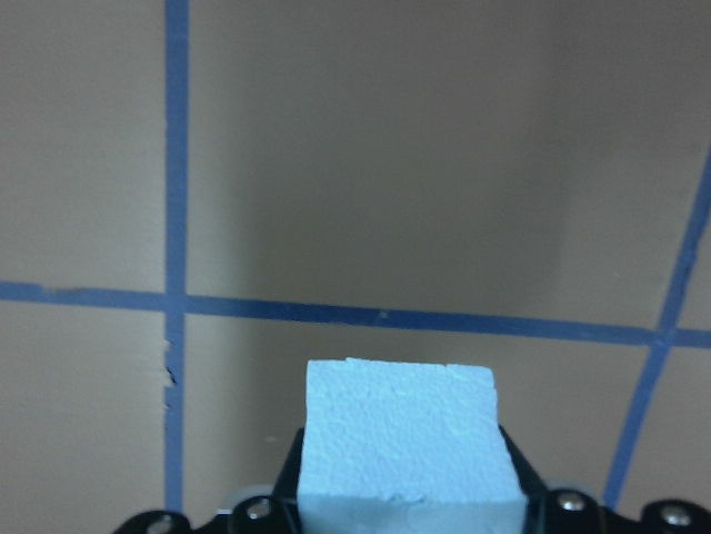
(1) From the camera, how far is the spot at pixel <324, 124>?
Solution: Approximately 225mm.
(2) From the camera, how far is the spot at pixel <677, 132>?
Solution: Approximately 228mm.
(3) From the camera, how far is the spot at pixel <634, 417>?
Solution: Approximately 269mm.
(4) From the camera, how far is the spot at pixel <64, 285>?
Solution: Approximately 245mm.
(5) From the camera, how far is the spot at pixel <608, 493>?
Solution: Approximately 283mm.
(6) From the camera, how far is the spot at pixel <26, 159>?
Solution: Approximately 229mm.
